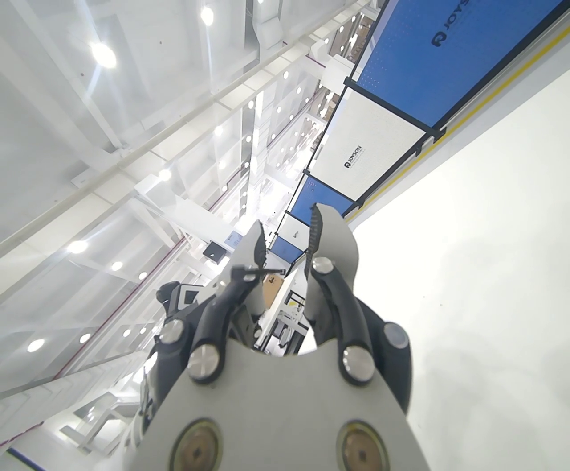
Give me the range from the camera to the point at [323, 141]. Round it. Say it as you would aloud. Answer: Two hundred sixty-two centimetres.
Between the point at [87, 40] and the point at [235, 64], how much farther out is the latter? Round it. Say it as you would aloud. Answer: Two hundred seventy centimetres.
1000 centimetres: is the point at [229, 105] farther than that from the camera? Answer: No.
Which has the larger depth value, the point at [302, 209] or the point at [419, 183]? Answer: The point at [302, 209].
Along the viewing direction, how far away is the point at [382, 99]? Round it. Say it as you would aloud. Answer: Two hundred centimetres.
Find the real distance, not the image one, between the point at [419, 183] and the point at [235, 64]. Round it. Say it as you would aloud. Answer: Eight hundred one centimetres.
